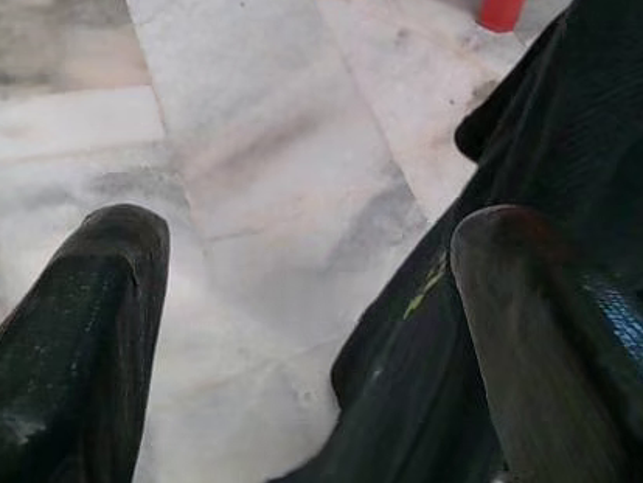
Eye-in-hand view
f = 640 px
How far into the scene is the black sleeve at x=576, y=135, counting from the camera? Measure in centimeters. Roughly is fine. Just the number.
14
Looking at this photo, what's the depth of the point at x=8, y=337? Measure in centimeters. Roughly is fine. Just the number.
6
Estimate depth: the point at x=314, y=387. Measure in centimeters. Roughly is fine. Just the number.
81
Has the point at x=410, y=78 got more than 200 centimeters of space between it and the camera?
No.
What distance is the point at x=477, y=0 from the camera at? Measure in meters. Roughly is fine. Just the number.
1.16
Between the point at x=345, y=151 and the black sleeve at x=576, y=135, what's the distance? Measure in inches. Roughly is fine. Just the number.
33
